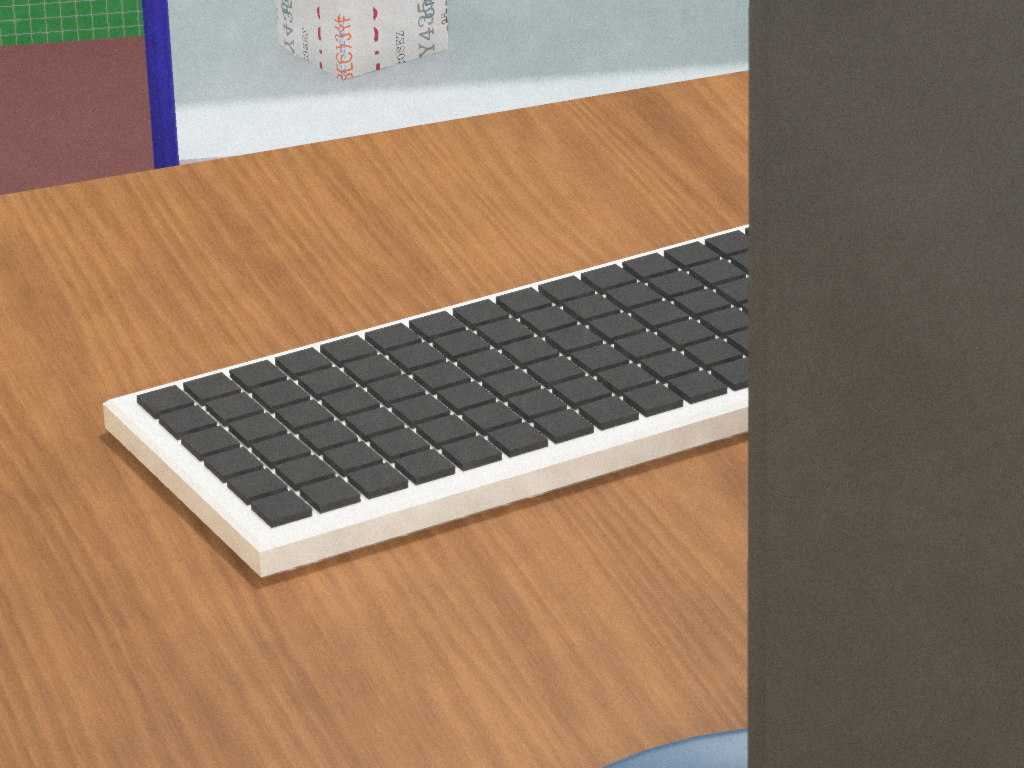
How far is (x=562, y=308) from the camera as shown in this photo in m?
1.502

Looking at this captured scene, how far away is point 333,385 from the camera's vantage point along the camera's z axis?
4.736ft

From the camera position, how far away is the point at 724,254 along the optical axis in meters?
1.536

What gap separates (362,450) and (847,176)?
61.0 centimetres

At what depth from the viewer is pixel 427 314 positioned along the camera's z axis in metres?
1.501

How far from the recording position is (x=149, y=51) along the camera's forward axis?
2332mm

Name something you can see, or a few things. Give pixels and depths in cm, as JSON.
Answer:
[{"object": "keyboard", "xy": [455, 406], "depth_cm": 142.6}]

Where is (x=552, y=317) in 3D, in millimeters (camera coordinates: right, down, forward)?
(15, -25, 1489)

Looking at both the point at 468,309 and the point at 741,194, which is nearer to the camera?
the point at 468,309

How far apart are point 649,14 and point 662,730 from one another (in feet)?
3.511

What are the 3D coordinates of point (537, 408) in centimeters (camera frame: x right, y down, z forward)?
(0.9, 0.9, 142.3)

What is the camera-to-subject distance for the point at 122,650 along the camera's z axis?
51.70 inches

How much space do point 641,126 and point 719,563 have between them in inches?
14.83

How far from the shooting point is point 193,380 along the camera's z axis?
145.0 centimetres

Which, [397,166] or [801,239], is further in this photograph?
[397,166]

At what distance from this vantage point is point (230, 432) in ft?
4.657

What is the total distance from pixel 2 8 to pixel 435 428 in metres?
2.291

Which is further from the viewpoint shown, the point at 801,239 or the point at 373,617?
the point at 373,617
